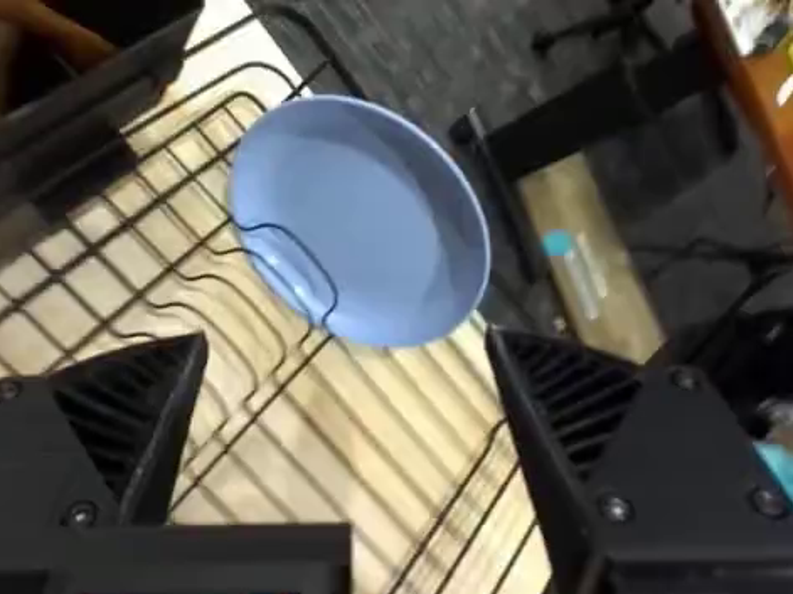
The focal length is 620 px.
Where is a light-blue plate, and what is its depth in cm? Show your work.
Pixel: (361, 219)
Endpoints: (258, 119), (461, 322)
Span in pixels = sqrt((461 - 258)^2 + (322 - 119)^2) = 287 px
Actual span ≈ 17.7 cm
Distance = focal length * actual span / span in pixels = 620 * 17.7 / 287 = 38.2 cm
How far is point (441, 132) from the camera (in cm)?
184.3
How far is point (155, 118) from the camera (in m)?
0.41
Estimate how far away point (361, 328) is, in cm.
44.0
